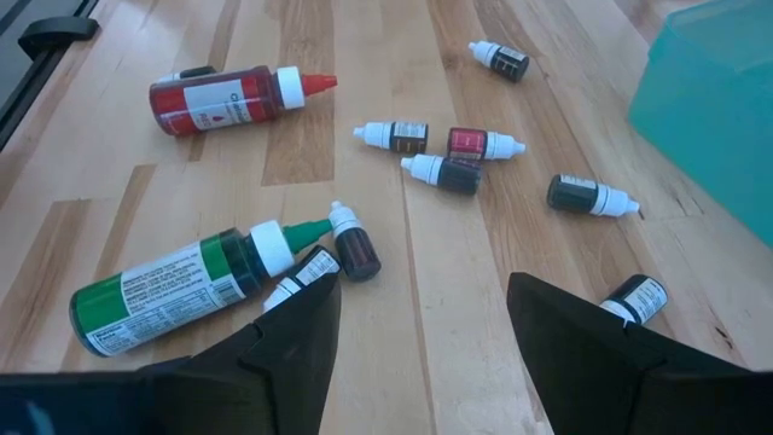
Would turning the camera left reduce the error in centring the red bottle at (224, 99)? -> Yes.
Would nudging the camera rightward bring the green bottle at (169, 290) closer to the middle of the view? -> No.
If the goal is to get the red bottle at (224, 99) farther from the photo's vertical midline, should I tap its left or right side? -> Right.
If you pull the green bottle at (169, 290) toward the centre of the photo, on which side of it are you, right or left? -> Right.
